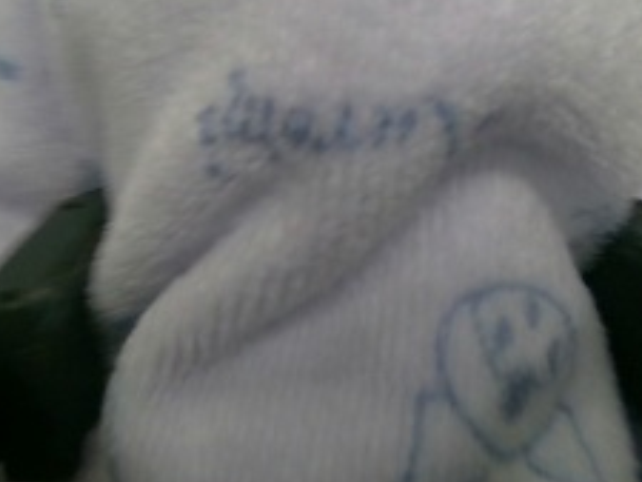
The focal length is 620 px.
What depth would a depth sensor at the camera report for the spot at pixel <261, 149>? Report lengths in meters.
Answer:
About 0.066 meters.
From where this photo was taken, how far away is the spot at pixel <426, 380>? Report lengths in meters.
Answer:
About 0.069 meters.
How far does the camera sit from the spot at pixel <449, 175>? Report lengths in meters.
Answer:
About 0.070 meters.
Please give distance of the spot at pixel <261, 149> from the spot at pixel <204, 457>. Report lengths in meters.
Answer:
About 0.034 meters.
